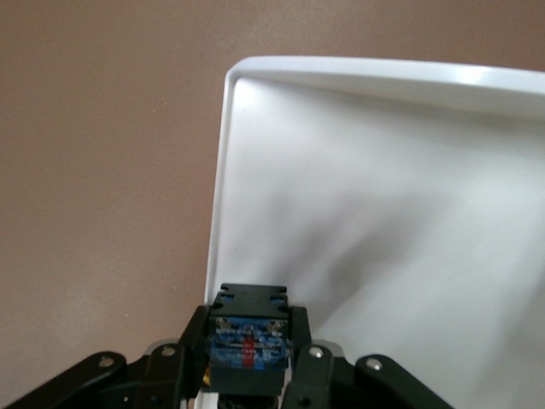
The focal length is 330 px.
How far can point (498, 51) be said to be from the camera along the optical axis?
0.257m

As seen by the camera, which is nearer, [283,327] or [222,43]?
[283,327]

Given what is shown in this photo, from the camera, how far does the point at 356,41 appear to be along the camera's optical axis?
262 millimetres

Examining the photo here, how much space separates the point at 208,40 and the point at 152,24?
0.156 ft

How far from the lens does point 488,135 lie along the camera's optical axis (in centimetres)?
15.4

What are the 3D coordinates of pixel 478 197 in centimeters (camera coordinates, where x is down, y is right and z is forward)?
(-0.3, 10.3, 16.4)

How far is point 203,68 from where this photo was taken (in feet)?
0.898

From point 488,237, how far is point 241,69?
146 millimetres

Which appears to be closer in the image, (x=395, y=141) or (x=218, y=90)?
(x=395, y=141)

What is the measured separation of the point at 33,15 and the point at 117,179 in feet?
0.477

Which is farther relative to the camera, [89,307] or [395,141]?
[89,307]

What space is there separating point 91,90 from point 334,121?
23.3cm

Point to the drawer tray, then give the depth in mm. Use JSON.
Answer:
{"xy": [384, 214], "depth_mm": 171}

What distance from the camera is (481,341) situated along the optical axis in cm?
18.4

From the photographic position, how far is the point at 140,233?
31.5cm

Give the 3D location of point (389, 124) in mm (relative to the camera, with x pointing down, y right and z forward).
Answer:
(-37, 55, 155)

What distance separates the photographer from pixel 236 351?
138 mm

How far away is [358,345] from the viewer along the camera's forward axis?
0.182 meters
